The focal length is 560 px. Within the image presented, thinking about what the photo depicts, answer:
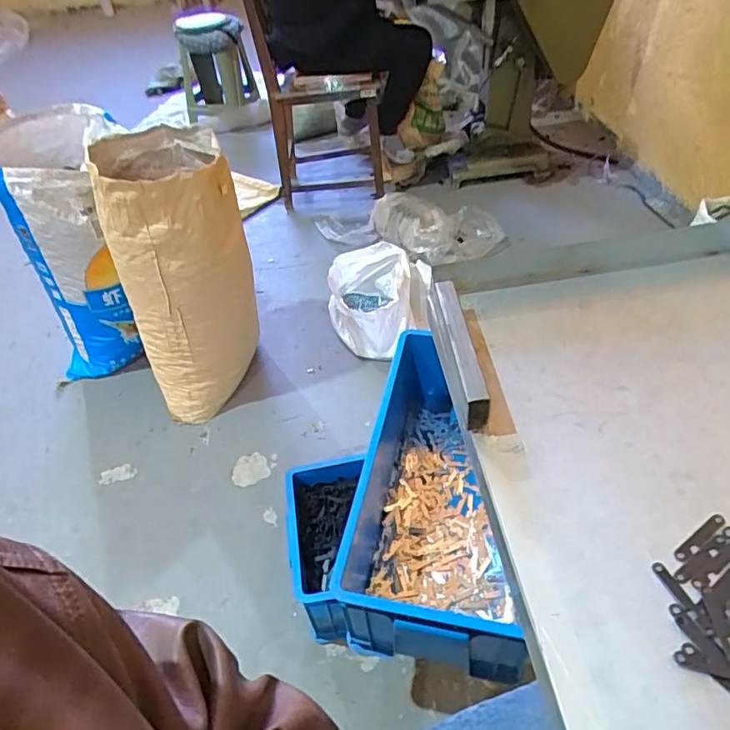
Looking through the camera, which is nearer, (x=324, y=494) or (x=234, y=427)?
(x=324, y=494)

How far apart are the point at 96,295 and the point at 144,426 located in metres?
0.403

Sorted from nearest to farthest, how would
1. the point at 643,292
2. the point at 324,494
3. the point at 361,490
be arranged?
the point at 643,292
the point at 361,490
the point at 324,494

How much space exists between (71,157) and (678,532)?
1.741 meters

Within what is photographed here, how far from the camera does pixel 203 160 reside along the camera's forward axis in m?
1.490

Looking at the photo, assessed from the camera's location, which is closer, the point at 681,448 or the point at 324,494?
the point at 681,448

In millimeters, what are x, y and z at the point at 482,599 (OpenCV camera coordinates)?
(204, 405, 966)

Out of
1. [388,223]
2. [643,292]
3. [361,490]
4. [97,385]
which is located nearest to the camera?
[643,292]

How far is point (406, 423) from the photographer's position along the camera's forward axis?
4.170 ft

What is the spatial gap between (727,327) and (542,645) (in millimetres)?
389

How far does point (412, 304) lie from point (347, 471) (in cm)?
80.0

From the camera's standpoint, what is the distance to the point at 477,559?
1.023m

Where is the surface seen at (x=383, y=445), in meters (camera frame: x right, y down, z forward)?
(0.041, 0.175, 1.216)

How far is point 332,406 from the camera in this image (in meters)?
1.659

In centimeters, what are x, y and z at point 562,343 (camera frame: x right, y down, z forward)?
(19.6, -2.1, 55.7)

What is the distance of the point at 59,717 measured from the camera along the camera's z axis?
0.180 m

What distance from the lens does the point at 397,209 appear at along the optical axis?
2.313 metres

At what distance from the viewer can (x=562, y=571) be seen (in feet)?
1.278

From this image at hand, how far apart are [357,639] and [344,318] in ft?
3.640

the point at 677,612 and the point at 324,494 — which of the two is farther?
the point at 324,494

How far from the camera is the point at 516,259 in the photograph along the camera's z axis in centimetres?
64.5

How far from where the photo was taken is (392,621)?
78.6cm

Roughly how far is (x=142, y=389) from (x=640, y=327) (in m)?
1.513
